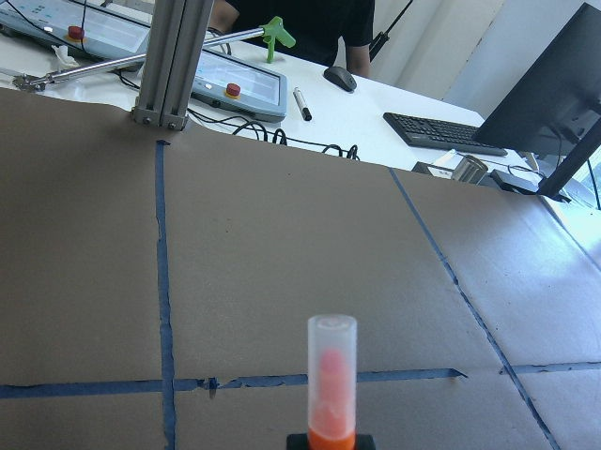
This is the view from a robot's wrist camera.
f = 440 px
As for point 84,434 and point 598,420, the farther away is point 598,420.
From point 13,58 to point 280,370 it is 74.4 cm.
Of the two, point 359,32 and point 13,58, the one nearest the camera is point 13,58.
